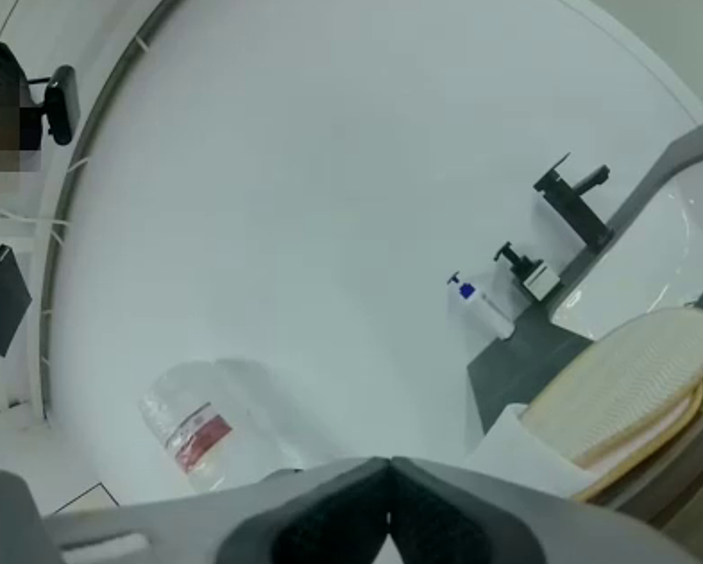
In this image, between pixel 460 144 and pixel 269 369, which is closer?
pixel 460 144

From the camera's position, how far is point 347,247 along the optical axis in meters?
0.65

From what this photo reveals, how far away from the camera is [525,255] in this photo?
0.52 metres

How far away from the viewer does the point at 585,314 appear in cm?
35.5

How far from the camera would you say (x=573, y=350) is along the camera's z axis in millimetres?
260

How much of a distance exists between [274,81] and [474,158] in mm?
611

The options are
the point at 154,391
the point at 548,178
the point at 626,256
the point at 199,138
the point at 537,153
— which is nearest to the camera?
the point at 626,256

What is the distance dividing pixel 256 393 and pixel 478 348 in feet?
2.11

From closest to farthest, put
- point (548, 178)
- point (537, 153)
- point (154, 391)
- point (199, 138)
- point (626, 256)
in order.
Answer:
point (626, 256) → point (548, 178) → point (537, 153) → point (154, 391) → point (199, 138)

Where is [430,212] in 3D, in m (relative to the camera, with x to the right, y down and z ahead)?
(0.173, -0.160, 0.587)

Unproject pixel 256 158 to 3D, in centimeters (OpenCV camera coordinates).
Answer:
(-26.8, -34.8, 73.3)

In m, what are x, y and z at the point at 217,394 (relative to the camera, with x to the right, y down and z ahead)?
(-0.385, 0.303, 0.688)

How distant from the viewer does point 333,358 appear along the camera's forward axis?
2.206ft

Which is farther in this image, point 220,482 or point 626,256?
point 220,482

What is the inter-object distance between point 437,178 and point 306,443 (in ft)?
2.60

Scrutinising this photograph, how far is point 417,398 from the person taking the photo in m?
0.60

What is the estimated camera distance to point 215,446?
0.57 meters

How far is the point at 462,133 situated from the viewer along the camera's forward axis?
1.826ft

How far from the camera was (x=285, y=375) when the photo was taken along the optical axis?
0.72m

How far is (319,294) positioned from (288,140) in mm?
420

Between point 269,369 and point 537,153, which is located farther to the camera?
point 269,369

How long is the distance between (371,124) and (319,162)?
6.14 inches

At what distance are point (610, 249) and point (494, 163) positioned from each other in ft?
1.00
